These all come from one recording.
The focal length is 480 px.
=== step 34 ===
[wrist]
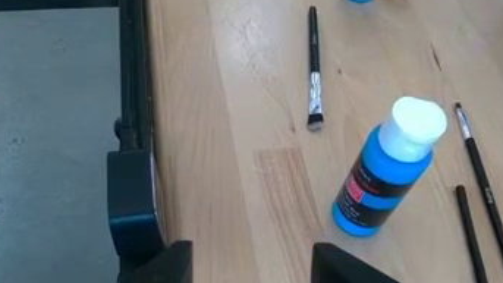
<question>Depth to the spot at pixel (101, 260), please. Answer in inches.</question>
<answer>Close to 44.8 in.</answer>
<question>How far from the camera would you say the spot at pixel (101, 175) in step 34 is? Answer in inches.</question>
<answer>Estimated at 50.6 in.</answer>
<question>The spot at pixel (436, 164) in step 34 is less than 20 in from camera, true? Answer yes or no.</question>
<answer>Yes.</answer>
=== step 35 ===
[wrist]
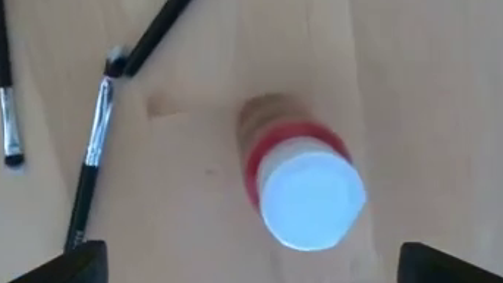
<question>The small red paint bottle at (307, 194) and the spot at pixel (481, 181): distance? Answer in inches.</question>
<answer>The distance is about 5.6 in.</answer>
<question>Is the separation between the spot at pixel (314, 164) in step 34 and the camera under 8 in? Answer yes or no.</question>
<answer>No.</answer>
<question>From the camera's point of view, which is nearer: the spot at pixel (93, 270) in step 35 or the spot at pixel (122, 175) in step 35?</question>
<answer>The spot at pixel (93, 270) in step 35 is in front.</answer>
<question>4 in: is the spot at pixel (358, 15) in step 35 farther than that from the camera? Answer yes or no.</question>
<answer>Yes.</answer>
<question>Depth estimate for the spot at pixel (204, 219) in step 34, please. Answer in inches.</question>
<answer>About 11.9 in from the camera.</answer>
